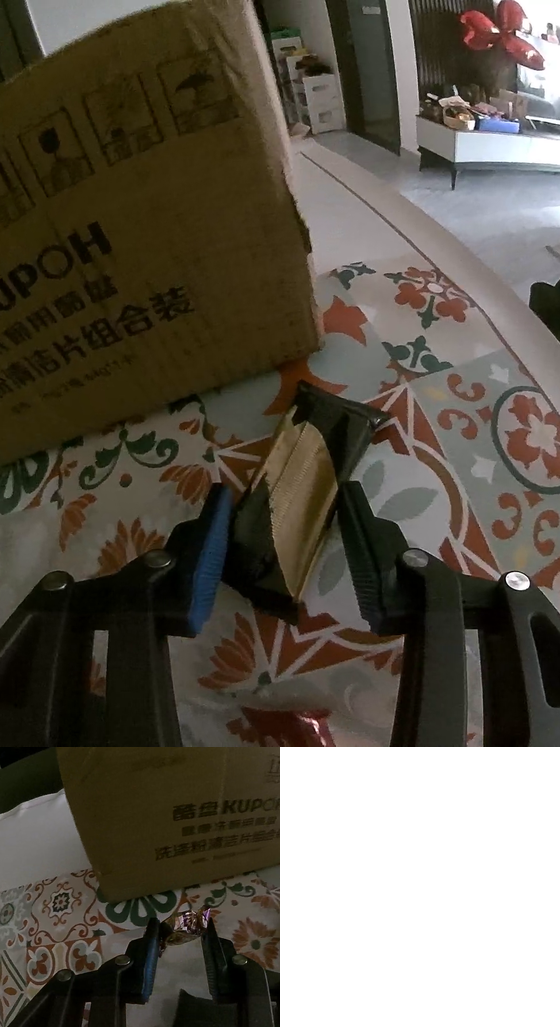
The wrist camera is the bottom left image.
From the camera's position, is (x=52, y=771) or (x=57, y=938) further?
(x=52, y=771)

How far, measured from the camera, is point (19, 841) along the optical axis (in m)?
0.310

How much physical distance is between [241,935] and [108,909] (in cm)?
13.1

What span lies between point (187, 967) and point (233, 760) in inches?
6.32

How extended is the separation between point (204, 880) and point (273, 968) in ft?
0.362

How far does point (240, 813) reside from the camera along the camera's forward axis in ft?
0.422

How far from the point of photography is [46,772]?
16.53 inches

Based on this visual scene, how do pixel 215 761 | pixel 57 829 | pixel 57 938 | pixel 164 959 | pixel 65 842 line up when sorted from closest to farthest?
pixel 215 761 → pixel 164 959 → pixel 57 938 → pixel 65 842 → pixel 57 829

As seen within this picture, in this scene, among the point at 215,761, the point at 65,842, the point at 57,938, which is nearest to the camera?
the point at 215,761

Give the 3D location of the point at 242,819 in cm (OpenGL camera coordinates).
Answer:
(7.9, 5.3, -13.3)

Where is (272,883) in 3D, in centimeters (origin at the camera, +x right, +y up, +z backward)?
(14.7, 0.2, -18.4)

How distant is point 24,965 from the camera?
171 mm

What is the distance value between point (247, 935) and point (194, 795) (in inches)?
5.16

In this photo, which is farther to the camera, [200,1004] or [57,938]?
[57,938]

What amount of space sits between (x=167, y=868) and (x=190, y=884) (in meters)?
0.039

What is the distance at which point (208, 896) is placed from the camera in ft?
0.622

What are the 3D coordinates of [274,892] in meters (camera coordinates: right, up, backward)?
(0.145, -0.008, -0.177)

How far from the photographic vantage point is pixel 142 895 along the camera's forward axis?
0.629 ft

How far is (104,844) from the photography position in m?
0.138

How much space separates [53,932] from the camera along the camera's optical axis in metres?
0.192

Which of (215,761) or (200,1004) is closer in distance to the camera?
(215,761)

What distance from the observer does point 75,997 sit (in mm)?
63

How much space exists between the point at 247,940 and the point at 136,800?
149 mm
